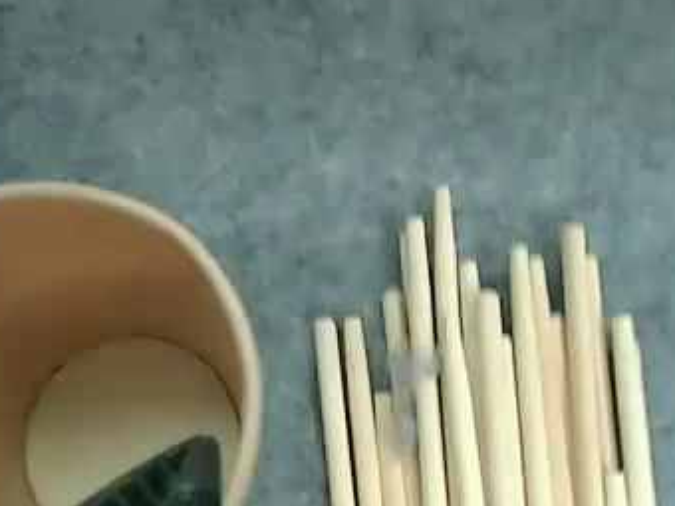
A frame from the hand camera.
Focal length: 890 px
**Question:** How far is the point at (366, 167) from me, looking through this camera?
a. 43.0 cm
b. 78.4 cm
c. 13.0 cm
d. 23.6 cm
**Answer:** d.

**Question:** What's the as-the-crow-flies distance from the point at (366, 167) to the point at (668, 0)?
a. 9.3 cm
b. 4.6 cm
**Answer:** a.

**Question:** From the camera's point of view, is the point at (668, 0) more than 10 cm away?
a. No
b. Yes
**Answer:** b.

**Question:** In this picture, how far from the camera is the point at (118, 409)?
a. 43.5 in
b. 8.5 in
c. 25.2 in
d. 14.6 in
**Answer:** b.

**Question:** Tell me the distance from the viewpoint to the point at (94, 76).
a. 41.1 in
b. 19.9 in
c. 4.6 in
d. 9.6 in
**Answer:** d.

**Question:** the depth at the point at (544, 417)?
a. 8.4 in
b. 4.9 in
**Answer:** a.

